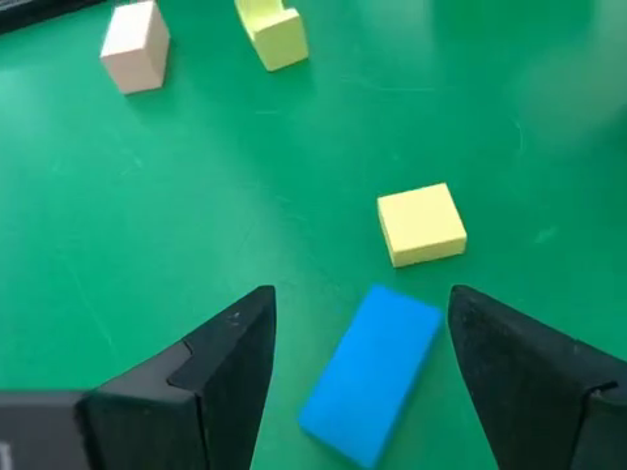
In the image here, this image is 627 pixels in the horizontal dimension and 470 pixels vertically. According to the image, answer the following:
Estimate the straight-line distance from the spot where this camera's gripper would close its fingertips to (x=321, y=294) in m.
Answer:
0.076

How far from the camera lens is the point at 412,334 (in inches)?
6.04

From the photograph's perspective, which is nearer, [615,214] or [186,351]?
[186,351]

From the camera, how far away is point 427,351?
0.503ft

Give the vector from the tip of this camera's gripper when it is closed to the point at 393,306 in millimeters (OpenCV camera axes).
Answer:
(18, 7, 52)

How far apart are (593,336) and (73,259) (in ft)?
0.784

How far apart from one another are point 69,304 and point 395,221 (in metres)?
0.159

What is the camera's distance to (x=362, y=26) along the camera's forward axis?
11.29 inches

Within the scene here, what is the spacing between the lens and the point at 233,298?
0.191 meters

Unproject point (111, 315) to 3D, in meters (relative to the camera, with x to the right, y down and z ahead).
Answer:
(-0.093, 0.037, 0.197)

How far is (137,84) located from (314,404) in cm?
24.2

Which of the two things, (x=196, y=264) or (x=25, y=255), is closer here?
(x=196, y=264)

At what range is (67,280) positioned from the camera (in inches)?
8.37

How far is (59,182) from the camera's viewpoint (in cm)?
25.3

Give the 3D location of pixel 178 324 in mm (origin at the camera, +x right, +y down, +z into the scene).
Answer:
(-60, 40, 189)

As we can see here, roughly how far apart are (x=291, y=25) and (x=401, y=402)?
0.736 feet

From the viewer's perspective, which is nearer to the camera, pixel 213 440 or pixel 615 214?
pixel 213 440

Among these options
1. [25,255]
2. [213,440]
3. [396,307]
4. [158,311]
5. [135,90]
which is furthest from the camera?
[135,90]

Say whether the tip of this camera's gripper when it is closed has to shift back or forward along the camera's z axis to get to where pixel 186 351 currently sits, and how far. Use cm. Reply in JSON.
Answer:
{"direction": "back", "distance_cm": 3.8}

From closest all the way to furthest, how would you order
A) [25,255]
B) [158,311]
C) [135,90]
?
[158,311], [25,255], [135,90]

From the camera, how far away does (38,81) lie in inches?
12.48

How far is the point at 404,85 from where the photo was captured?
248 mm

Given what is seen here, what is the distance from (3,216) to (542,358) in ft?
0.924

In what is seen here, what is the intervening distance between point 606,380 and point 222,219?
183 mm

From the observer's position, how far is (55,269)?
218 mm

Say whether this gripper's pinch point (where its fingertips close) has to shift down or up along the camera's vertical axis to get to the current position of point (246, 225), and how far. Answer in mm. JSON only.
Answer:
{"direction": "up", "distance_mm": 25}

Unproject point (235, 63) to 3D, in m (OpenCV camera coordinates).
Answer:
(-0.052, -0.116, 0.288)
